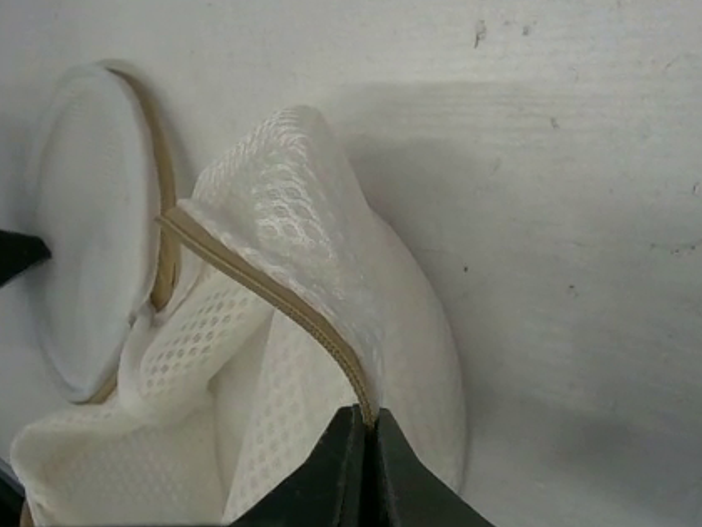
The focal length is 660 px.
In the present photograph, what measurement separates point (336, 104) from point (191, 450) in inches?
5.22

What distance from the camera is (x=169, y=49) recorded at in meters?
0.29

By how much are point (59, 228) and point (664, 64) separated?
1.042 ft

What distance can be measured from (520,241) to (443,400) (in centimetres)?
5.0

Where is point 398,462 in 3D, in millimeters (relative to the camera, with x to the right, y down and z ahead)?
(8, 32, 104)

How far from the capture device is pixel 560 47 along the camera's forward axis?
0.583 feet

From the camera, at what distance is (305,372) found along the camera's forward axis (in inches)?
6.82

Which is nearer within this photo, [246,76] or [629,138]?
[629,138]

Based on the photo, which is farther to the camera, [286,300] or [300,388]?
[300,388]

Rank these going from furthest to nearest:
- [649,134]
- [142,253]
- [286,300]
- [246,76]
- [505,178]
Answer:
[142,253] → [246,76] → [505,178] → [649,134] → [286,300]

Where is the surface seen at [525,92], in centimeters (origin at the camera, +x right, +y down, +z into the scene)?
(4.8, -4.7, 18.5)

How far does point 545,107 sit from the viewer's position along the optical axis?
18.1cm

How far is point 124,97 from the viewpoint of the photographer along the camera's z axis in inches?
11.73

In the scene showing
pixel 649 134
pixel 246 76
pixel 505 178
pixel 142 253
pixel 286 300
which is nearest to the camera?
pixel 286 300

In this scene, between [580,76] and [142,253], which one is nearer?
[580,76]

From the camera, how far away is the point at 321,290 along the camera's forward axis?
143 millimetres

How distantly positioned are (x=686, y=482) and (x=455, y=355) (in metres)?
0.07

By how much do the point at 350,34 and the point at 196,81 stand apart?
3.35 inches

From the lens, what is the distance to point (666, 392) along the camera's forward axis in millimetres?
163

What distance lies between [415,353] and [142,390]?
0.10m

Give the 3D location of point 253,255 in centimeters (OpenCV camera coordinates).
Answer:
(-2.3, -0.2, 15.8)

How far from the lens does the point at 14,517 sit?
0.44 metres

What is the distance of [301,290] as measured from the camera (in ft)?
0.47
